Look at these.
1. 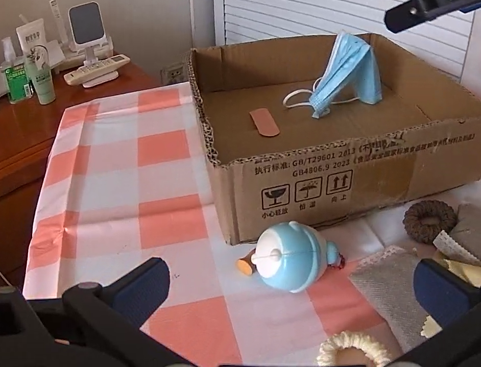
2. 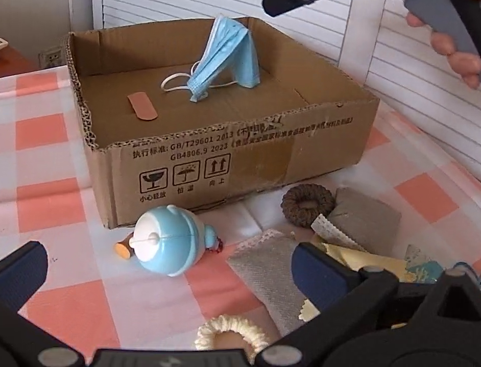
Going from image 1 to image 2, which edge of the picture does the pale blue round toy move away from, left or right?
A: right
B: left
A
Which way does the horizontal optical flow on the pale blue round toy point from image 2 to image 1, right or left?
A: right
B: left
A
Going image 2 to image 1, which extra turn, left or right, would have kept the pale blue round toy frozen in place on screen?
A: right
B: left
A
